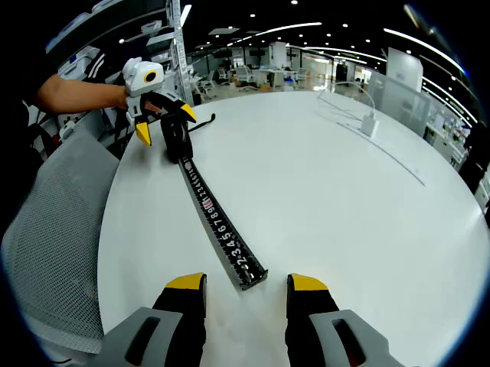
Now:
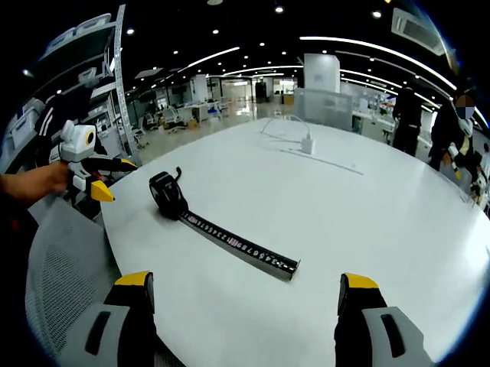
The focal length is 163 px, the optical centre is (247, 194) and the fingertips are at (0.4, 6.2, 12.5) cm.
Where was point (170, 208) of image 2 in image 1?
[172, 149]
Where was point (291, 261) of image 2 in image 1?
[257, 264]
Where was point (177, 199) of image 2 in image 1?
[181, 141]
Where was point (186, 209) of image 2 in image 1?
[189, 155]
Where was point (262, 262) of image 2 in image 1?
[221, 247]
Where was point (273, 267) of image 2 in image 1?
[228, 260]
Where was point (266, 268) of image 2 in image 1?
[221, 257]
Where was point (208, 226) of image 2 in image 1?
[196, 177]
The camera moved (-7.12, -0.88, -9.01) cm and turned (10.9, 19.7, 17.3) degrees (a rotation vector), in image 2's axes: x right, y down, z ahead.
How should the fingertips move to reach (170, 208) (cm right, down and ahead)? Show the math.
Same point in image 1: (172, 149)
Lens distortion: small
Without the rotation = (172, 149) rotated by (-10.9, -19.7, -17.3) degrees = (82, 213)
Disparity in x = 82 - 170 = -88 px
Pixels from centre = 82 - 247 = -165 px
Depth = (focal length · move right - pixels from centre · move ahead) / disparity = (163 · (-7.12) - (-165) · (-9.01)) / (-88) = (-1160.56 - 1486.65) / (-88) = -2647.21 / (-88) = 30.1 cm
Right of the camera ≈ -15.5 cm
Down from the camera ≈ 2.8 cm
From the fingertips = (right, down, depth) - fingertips = (-15.5, 2.8, 30.1) - (0.4, 6.2, 12.5) = (-15.9, -3.4, 17.6) cm
Is that point where the fingertips would close? no
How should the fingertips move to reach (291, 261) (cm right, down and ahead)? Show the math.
Same point in image 1: (257, 264)
Lens distortion: small
Without the rotation = (257, 264) rotated by (-10.9, -19.7, -17.3) degrees = (227, 308)
Disparity in x = 227 - 291 = -64 px
Pixels from centre = 227 - 247 = -20 px
Depth = (focal length · move right - pixels from centre · move ahead) / disparity = (163 · (-7.12) - (-20) · (-9.01)) / (-64) = (-1160.56 - 180.2) / (-64) = -1340.76 / (-64) = 20.9 cm
Right of the camera ≈ 6.2 cm
Down from the camera ≈ 9.5 cm
From the fingertips = (right, down, depth) - fingertips = (6.2, 9.5, 20.9) - (0.4, 6.2, 12.5) = (5.8, 3.3, 8.4) cm
Is that point where the fingertips would close? no
